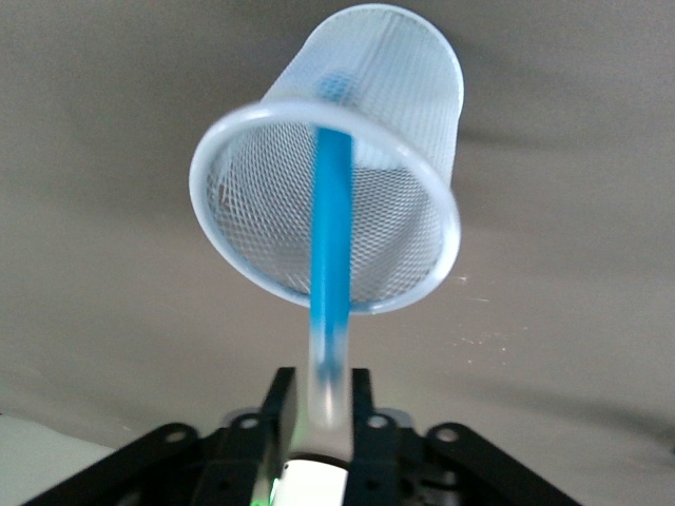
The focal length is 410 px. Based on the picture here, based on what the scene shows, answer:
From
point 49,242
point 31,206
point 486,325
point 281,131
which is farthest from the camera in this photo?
point 49,242

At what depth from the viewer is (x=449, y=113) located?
0.484 ft

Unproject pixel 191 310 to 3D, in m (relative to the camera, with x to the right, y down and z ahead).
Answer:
(-0.141, 0.053, 0.384)

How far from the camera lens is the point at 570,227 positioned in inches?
8.93

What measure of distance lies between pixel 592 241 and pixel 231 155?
0.20m

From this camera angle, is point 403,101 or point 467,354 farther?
point 467,354

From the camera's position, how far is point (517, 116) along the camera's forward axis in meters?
0.19

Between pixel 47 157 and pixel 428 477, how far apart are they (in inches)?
12.40

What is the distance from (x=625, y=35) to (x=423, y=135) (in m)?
0.12

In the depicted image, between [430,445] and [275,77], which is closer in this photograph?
[430,445]

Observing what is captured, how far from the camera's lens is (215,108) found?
0.23 m

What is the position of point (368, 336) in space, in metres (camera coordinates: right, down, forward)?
(0.024, 0.071, 0.350)

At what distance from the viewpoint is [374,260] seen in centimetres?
17.7

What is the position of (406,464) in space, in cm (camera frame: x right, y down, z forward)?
(1.7, 5.5, 10.7)

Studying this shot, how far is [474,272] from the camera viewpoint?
0.27 metres

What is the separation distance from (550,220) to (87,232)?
0.34 m

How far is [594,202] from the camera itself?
0.21 m

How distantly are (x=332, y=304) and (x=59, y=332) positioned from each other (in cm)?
50.4

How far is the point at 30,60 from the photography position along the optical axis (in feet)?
0.76

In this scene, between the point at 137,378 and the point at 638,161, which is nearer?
the point at 638,161

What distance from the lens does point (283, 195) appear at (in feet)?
0.58

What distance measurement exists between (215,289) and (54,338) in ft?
1.01

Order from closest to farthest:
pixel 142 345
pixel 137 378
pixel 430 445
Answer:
pixel 430 445 → pixel 142 345 → pixel 137 378
